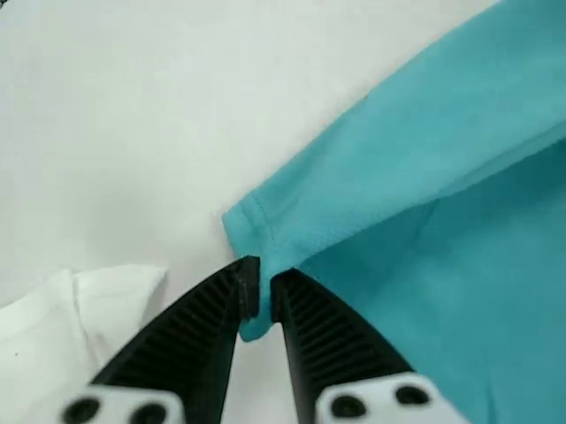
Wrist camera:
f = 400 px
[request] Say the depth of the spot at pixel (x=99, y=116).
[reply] About 214 millimetres.
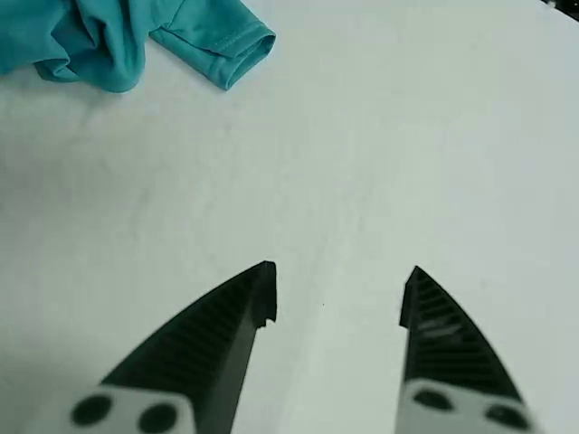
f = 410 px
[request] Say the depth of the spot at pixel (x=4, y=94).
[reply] About 247 millimetres.
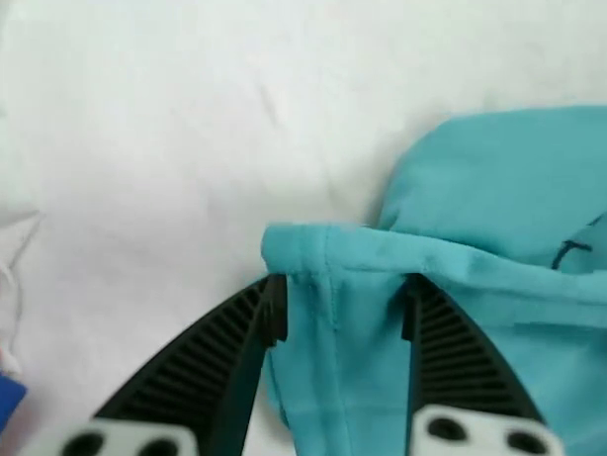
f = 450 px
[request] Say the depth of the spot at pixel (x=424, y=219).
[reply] About 140 millimetres.
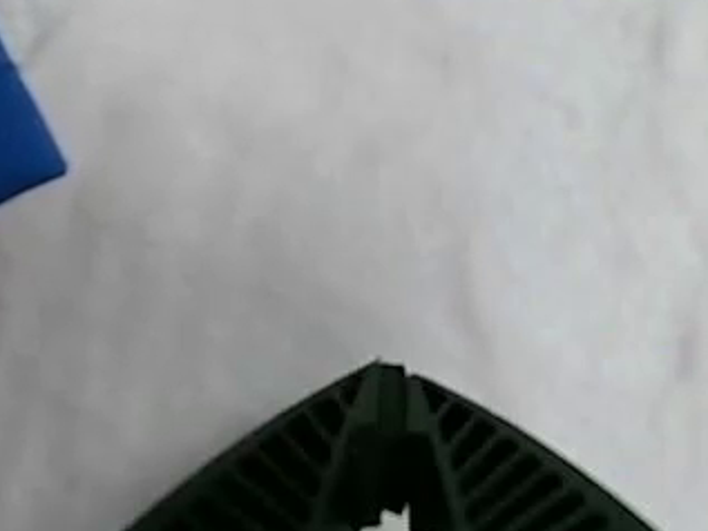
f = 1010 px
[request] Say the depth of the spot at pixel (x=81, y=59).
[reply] About 151 millimetres.
